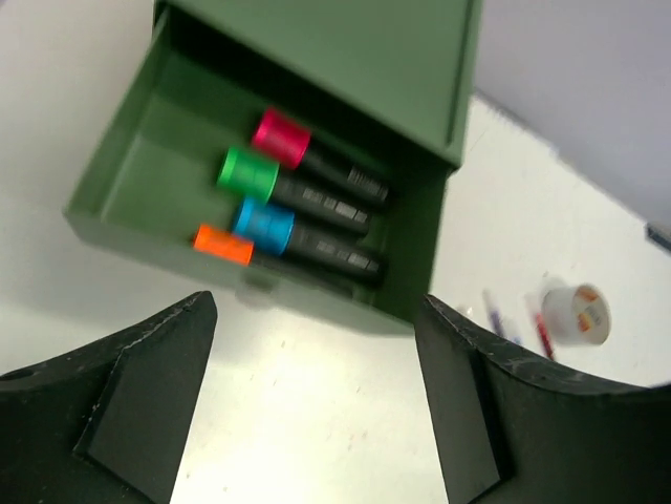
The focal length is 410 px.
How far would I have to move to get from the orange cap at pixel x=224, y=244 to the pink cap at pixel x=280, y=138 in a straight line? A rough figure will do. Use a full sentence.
The orange cap at pixel x=224, y=244 and the pink cap at pixel x=280, y=138 sit about 78 millimetres from each other.
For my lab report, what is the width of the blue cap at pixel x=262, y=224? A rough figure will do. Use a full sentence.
Edge to edge, the blue cap at pixel x=262, y=224 spans 34 millimetres.
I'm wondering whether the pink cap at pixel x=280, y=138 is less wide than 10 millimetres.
Nope
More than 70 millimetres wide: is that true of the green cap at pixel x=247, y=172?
Nope
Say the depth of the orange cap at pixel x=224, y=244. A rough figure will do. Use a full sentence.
The estimated depth of the orange cap at pixel x=224, y=244 from the camera is 235 millimetres.
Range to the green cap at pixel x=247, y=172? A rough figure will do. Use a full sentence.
The camera's distance to the green cap at pixel x=247, y=172 comes out to 246 millimetres.
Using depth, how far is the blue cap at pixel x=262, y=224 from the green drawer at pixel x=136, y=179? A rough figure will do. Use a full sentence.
The 3D distance between the blue cap at pixel x=262, y=224 and the green drawer comes to 76 millimetres.
